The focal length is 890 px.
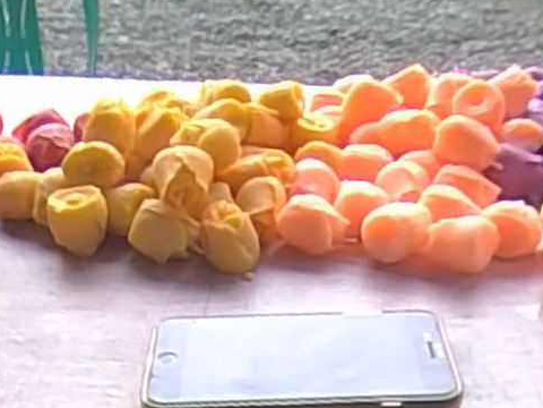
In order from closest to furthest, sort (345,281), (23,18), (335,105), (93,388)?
1. (93,388)
2. (345,281)
3. (335,105)
4. (23,18)

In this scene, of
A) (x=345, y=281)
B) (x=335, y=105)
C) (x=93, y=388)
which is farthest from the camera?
(x=335, y=105)

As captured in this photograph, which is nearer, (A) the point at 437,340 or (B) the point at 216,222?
(A) the point at 437,340

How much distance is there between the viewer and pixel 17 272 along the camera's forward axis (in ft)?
1.848

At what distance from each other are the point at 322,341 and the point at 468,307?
0.101 meters

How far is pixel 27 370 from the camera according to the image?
1.530ft

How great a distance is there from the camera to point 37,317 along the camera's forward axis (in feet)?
1.682

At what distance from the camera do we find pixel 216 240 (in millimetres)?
549

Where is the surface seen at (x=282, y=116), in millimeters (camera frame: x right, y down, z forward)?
(8, -66, 672)

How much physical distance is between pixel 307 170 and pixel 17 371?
9.58 inches

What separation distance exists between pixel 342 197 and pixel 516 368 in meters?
0.177

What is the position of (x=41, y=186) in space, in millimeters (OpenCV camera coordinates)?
(-156, -12, 596)

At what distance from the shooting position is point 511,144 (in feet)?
2.161

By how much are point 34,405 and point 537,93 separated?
51.3 centimetres

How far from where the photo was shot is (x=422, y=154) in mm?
638

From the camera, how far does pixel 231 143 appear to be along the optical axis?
0.595 m

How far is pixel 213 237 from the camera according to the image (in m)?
0.551

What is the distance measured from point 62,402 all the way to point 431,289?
8.90 inches

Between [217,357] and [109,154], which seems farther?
[109,154]

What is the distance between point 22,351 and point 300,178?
221 mm

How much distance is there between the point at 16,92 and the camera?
3.041 feet

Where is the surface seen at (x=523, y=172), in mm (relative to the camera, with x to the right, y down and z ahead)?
(181, -22, 644)

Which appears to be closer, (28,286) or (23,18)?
(28,286)
